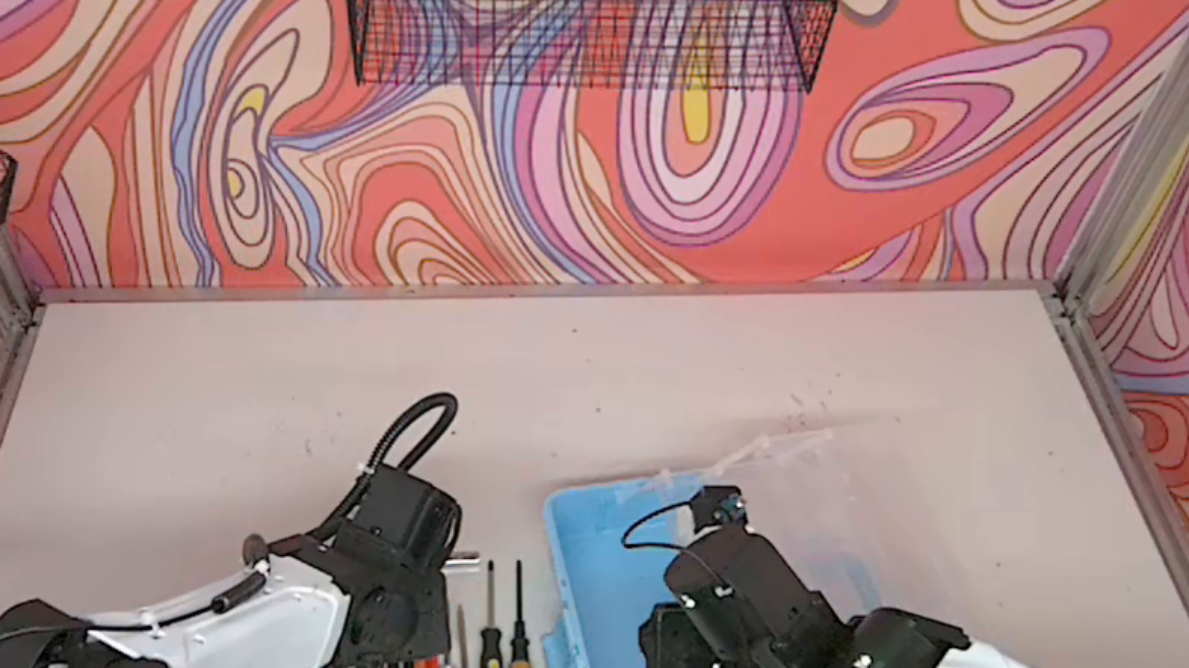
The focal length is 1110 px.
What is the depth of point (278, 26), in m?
1.037
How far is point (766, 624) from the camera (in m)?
0.627
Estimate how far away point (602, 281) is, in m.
1.276
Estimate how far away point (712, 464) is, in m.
0.972
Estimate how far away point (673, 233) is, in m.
1.232
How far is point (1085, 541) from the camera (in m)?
1.046
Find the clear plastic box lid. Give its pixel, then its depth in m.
(822, 499), 0.958 m
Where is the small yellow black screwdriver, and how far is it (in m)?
(491, 640), 0.957 m
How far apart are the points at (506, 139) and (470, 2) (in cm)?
15.5
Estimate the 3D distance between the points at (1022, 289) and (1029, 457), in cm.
25.6
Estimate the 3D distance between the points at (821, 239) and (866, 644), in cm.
72.0
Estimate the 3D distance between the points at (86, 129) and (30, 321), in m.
0.245
